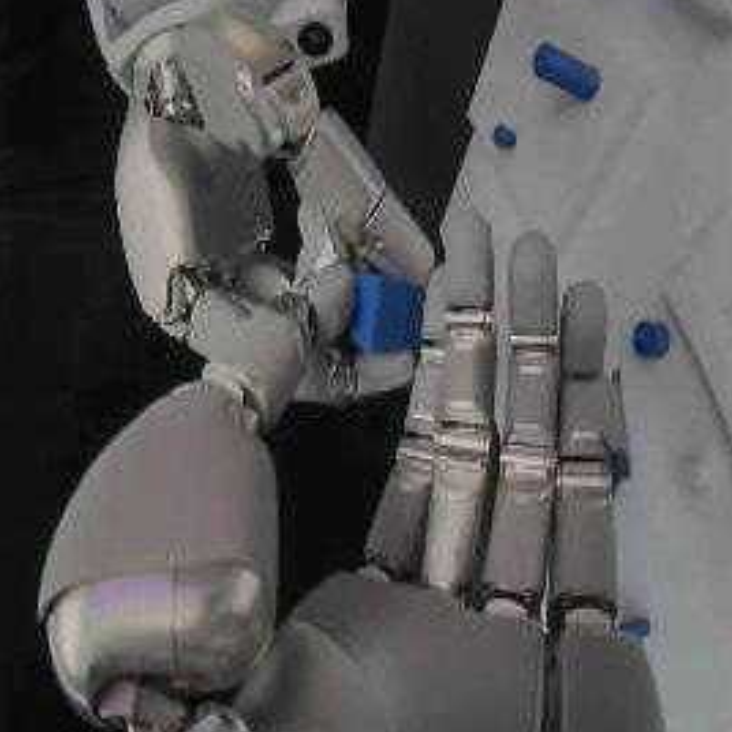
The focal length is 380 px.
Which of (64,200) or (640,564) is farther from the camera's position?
(64,200)

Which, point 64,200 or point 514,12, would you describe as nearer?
point 514,12

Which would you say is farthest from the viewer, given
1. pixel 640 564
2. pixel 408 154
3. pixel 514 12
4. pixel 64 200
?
pixel 64 200

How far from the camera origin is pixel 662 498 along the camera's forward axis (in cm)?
14.0

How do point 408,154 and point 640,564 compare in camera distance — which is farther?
point 408,154

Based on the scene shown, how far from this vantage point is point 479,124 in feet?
0.883

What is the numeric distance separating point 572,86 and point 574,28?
0.049m

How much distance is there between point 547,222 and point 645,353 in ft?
0.319

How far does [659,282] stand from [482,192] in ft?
0.599

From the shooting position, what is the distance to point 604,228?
0.570ft

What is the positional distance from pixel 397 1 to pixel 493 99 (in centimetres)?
37.4

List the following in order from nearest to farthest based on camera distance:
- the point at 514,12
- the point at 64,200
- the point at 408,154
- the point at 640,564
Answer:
the point at 640,564, the point at 514,12, the point at 408,154, the point at 64,200

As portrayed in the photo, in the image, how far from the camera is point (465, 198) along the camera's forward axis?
323 mm

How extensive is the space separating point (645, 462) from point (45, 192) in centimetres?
130.7

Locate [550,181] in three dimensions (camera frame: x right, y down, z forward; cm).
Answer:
(11.4, -9.0, 20.2)

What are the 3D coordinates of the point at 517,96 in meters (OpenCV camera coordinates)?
(0.106, -0.149, 0.220)

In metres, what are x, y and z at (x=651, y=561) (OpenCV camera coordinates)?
(0.142, 0.077, 0.142)

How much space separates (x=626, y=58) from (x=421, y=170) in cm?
30.6

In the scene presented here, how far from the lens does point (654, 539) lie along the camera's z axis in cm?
14.2

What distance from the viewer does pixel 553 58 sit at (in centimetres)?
14.7

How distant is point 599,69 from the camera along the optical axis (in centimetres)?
15.1

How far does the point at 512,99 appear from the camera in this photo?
226mm

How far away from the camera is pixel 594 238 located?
7.18 inches
